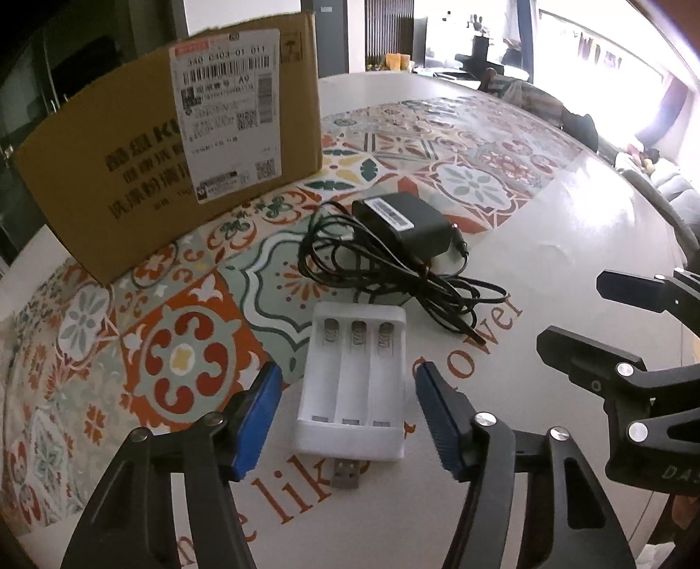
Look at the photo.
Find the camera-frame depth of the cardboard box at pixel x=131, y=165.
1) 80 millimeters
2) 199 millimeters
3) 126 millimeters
3)
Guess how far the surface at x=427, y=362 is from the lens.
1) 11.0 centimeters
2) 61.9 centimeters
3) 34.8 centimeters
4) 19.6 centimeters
1)
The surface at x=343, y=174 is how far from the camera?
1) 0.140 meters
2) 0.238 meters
2)
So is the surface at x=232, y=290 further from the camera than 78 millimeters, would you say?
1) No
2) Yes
2)
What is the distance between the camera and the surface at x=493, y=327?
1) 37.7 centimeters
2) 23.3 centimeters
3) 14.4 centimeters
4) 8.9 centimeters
3)
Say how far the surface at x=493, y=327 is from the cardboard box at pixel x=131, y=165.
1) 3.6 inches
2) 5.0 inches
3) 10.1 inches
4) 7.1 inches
3)
